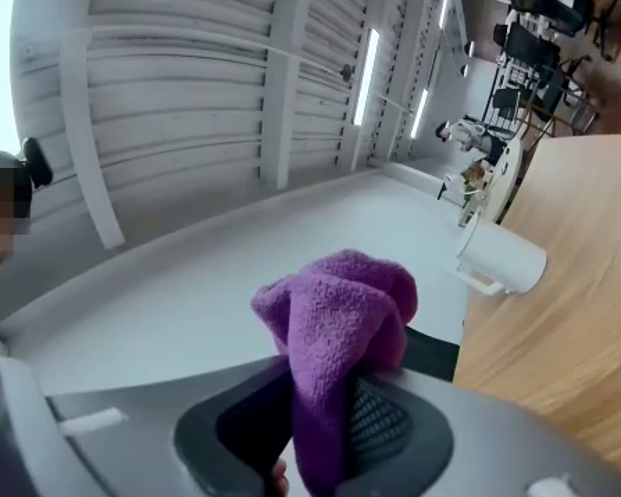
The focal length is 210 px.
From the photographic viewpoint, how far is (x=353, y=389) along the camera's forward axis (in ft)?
0.252

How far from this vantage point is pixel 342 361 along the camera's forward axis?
7.4 cm

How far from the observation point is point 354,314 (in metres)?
0.079

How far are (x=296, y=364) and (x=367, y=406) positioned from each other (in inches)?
1.33

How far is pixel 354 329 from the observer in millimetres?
77

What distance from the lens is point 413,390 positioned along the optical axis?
59 millimetres

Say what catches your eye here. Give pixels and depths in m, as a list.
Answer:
- cloth [342, 315]: 0.079 m

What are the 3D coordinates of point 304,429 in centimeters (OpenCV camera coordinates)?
(-0.3, 8.2, 7.7)

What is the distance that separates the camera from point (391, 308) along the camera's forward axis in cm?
8.5

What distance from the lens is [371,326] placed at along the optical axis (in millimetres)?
80

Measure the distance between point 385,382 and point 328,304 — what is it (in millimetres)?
37

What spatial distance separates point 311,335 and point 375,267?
43 mm

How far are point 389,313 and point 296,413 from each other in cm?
6.2

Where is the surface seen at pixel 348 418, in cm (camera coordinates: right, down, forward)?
(1.6, 7.6, 7.7)

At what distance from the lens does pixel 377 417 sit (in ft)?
0.210
